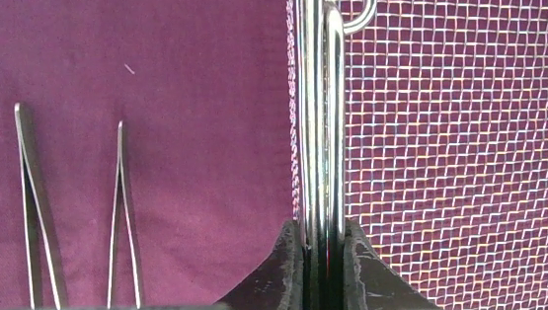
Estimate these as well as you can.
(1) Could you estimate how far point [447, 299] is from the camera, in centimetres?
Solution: 20.7 centimetres
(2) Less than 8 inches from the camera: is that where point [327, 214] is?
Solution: Yes
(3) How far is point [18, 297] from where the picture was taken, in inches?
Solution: 7.3 inches
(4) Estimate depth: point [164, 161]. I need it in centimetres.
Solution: 18.8 centimetres
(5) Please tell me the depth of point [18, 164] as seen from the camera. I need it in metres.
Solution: 0.183 metres
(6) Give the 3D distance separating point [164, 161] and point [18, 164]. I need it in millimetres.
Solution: 55 millimetres
